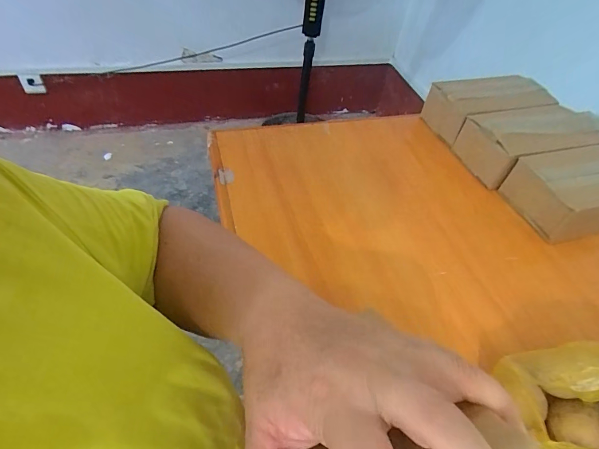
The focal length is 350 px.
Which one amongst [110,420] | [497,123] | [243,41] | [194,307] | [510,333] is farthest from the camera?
[243,41]

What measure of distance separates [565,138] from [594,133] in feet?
0.169

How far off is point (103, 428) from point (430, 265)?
0.413 meters

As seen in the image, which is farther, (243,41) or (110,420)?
(243,41)

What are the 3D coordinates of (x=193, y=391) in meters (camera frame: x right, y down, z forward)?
(-0.072, 0.112, 0.236)

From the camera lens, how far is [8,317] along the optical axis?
16.6cm

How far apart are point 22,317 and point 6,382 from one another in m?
0.030

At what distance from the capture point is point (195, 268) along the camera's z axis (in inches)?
10.43

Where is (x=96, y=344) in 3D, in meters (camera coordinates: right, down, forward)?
(-0.114, 0.067, 0.194)

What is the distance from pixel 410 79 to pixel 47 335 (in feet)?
8.131

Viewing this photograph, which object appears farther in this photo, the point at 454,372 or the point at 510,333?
the point at 510,333

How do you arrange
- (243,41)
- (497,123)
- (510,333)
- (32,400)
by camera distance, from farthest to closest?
1. (243,41)
2. (497,123)
3. (510,333)
4. (32,400)

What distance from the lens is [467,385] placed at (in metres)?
0.174

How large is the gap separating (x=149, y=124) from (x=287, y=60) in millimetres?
1062

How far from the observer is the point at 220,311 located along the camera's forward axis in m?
0.241

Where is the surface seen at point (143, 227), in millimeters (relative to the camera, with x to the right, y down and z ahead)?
(-127, 2, 282)

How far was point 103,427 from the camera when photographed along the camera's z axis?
7.03 inches

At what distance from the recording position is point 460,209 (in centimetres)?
54.1

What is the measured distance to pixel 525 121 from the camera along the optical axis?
62.1 cm

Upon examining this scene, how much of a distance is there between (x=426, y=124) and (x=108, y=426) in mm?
709

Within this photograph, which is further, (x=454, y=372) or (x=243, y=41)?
(x=243, y=41)

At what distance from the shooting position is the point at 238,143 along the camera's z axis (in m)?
0.676

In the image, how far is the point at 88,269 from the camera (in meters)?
0.200
